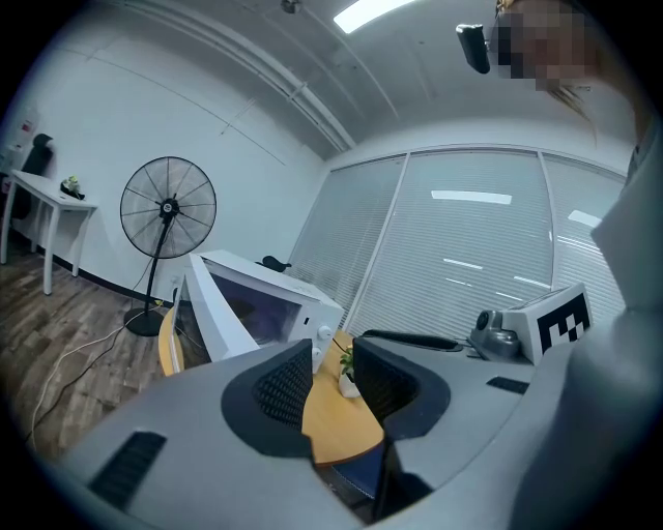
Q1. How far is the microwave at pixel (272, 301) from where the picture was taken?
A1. 0.603 m

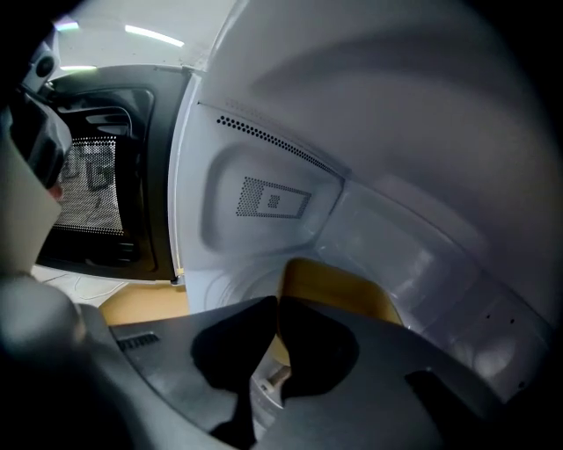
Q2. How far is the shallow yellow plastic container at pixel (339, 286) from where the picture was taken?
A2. 0.153 m

